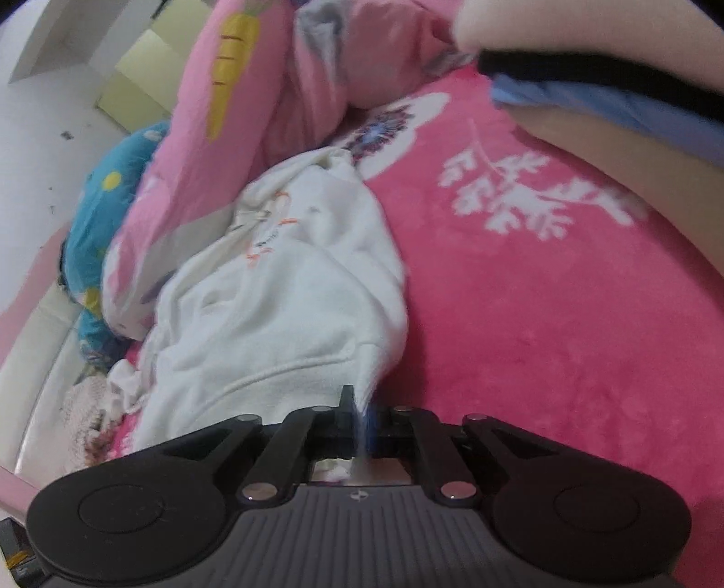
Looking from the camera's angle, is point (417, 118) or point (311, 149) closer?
point (417, 118)

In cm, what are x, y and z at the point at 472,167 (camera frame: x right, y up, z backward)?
(8.2, 9.5, -23.3)

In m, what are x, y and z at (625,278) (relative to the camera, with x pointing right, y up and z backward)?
(0.108, 0.008, -0.109)

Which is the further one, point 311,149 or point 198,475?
point 311,149

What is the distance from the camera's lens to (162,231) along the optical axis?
17.52 inches

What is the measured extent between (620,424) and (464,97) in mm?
372

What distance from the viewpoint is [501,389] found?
0.404ft

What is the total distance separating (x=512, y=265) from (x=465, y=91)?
0.999 ft

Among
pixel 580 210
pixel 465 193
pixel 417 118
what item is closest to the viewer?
pixel 580 210

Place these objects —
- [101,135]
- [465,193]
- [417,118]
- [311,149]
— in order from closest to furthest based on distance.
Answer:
[465,193] → [417,118] → [311,149] → [101,135]

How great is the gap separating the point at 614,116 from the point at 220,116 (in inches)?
18.48

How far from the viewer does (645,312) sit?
9.6 cm

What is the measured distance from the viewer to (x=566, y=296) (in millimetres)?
126

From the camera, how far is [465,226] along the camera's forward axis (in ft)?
0.650

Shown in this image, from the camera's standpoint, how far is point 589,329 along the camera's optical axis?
11.1cm

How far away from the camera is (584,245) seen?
0.434ft

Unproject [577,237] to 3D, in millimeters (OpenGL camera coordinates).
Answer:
(102, 28, -137)

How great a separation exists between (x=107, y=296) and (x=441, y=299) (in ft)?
2.235

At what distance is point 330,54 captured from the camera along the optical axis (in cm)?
40.2

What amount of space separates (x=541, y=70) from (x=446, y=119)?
213mm

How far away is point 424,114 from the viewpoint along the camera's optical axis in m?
0.373

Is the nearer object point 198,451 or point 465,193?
point 198,451

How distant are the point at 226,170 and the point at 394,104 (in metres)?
0.269
